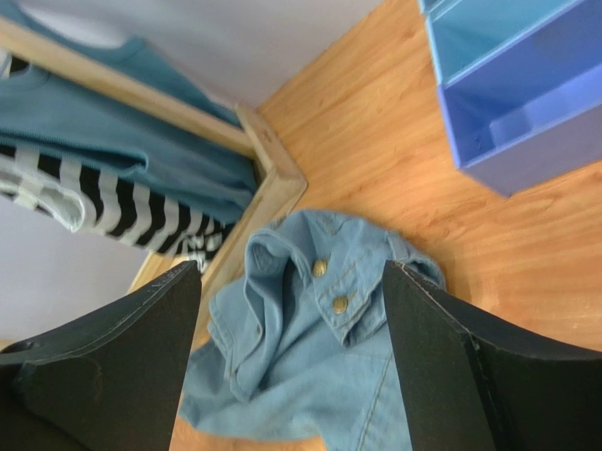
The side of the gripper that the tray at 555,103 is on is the right.
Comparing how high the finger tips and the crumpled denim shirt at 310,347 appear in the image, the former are higher.
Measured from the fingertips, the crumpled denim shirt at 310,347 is 30 centimetres away.
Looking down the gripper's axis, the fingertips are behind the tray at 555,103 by 19 centimetres.
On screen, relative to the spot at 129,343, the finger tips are higher.
